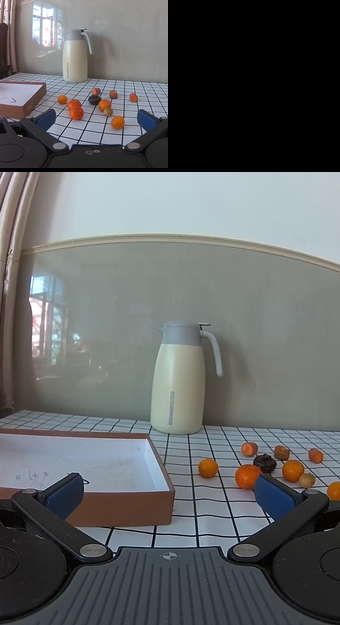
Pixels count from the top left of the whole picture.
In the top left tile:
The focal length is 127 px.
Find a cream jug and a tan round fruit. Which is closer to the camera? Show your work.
Cream jug: at (75, 60), depth ≈ 60.9 cm
Tan round fruit: at (108, 111), depth ≈ 35.0 cm
Comparison: 35.0 < 60.9
Closer to the camera: tan round fruit
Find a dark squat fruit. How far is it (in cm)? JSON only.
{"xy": [94, 100], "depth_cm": 41.9}
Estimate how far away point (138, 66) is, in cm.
68.5
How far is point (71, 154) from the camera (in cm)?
5.0
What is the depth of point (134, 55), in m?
0.674
